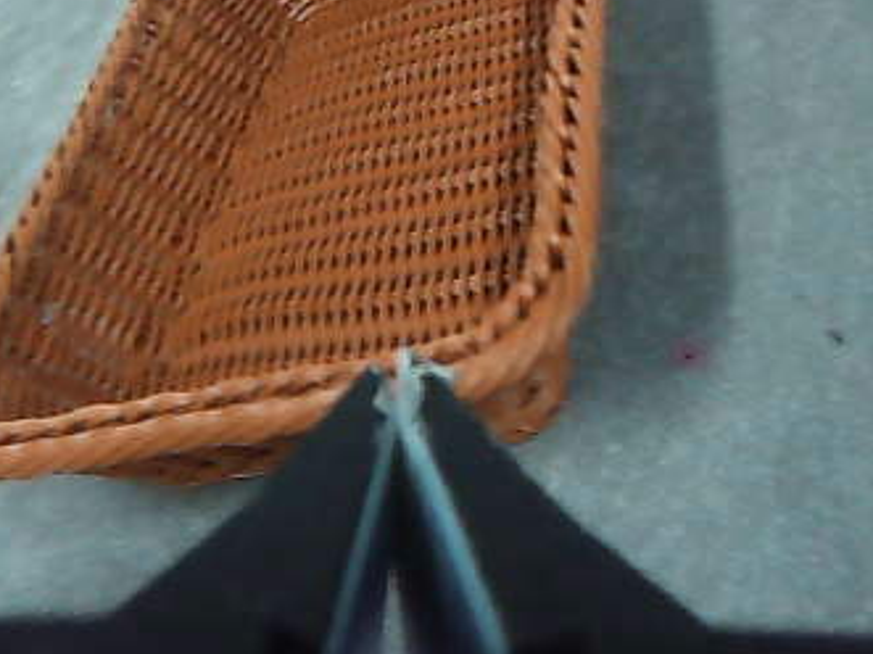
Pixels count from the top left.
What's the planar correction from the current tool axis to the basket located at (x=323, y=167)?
Left by 0.031 m / down by 0.081 m.
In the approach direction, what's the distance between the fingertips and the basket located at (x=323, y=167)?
Roughly 0.279 m.
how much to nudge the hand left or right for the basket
Left by 0.031 m.
